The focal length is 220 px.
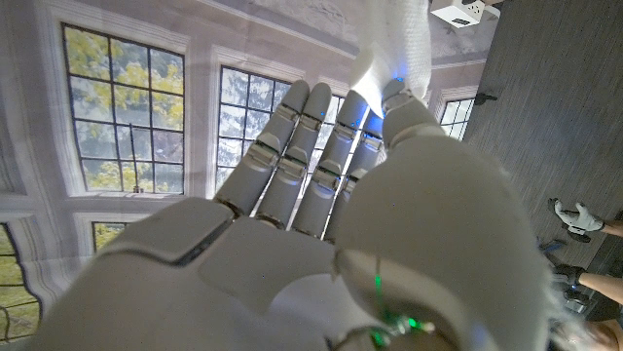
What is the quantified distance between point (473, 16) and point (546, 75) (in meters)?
1.264

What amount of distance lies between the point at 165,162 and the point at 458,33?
91.9 cm

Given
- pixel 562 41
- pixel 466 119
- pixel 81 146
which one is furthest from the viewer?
pixel 562 41

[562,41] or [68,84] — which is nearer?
[68,84]

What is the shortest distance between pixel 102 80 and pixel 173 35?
0.456 feet

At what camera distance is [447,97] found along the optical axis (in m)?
0.775

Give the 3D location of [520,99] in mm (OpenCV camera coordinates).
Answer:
(1380, -516, 1455)

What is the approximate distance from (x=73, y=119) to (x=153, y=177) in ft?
0.475

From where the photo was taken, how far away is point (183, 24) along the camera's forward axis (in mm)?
392

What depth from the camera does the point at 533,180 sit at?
137.0 centimetres

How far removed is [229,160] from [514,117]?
186.6 centimetres

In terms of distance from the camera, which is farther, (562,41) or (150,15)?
(562,41)

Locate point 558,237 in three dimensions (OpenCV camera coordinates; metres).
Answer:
(1.429, 0.295, 1.272)

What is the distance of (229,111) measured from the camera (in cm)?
46.6

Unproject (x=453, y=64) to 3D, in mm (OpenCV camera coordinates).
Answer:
(471, -373, 740)

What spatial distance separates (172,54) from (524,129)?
193.6 cm

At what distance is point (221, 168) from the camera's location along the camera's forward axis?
50.3 cm

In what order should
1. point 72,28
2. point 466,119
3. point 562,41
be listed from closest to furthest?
point 72,28 < point 466,119 < point 562,41

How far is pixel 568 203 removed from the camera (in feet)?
4.109

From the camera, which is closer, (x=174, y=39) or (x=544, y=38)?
(x=174, y=39)

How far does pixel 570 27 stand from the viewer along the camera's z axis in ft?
4.275

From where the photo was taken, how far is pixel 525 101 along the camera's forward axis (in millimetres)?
1432

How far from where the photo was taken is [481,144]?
5.294 feet
